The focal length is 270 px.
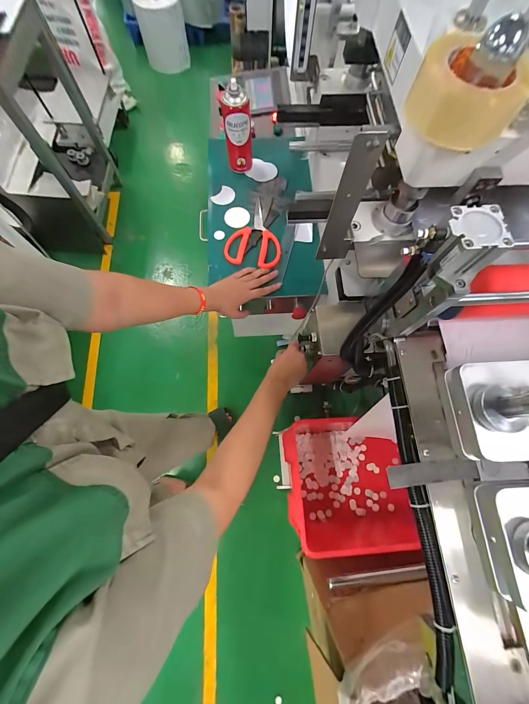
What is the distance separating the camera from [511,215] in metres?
0.50

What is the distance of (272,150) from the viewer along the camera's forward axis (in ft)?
2.45

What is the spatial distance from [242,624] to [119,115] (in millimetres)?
2896

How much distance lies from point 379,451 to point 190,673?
1.08m

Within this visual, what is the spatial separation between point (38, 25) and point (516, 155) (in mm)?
1834

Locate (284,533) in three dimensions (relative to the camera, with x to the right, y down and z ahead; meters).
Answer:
(0.093, 0.836, 1.256)

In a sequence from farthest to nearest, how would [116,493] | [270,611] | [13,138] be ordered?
1. [13,138]
2. [270,611]
3. [116,493]

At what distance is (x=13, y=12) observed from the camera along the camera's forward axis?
97.0 centimetres

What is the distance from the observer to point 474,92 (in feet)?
0.94

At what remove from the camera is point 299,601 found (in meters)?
1.11

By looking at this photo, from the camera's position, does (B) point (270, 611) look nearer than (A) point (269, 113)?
No

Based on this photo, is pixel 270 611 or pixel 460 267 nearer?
pixel 460 267

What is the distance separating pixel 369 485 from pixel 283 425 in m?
0.46

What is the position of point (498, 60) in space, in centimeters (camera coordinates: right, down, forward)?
(24.4, -30.5, 28.5)

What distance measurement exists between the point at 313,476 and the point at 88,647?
3.916ft

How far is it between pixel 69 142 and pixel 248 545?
7.860 feet

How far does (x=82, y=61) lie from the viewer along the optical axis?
1626 mm

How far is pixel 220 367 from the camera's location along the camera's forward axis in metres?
1.45

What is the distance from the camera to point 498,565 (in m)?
0.21

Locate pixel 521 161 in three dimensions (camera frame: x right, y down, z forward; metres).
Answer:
(0.350, -0.259, 0.372)

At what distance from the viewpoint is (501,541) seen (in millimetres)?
215

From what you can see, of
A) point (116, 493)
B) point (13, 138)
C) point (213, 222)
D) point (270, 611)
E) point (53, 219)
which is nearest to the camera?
point (116, 493)

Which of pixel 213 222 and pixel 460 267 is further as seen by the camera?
pixel 213 222
